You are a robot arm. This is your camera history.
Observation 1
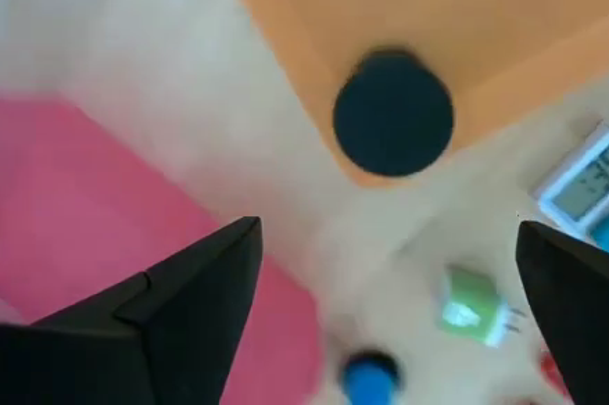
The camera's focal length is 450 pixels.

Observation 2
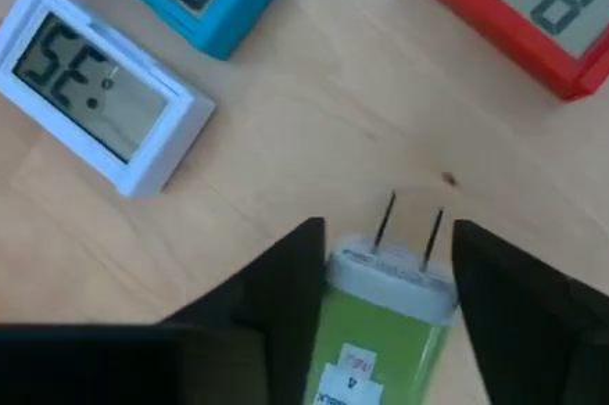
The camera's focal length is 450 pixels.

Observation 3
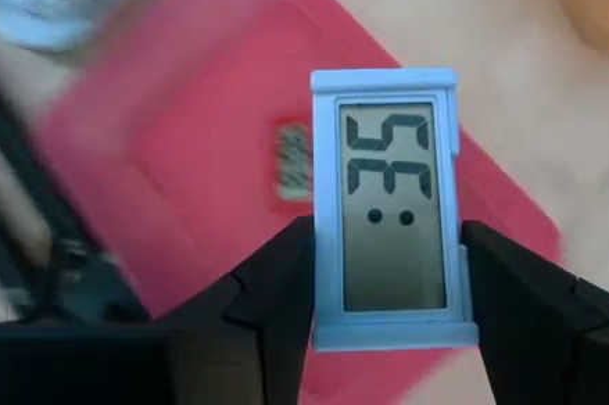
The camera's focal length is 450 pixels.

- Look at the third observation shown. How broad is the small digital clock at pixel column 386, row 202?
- 3.3 centimetres
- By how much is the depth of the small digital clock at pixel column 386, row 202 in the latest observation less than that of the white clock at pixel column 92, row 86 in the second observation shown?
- 2.5 centimetres
